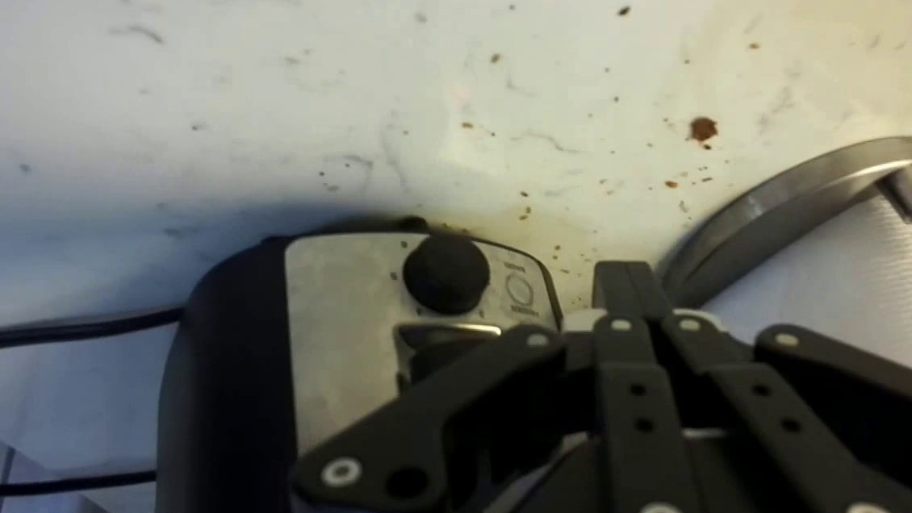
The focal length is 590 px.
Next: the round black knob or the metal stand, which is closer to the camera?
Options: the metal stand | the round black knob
the round black knob
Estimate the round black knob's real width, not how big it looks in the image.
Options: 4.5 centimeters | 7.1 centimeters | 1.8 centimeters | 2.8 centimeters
2.8 centimeters
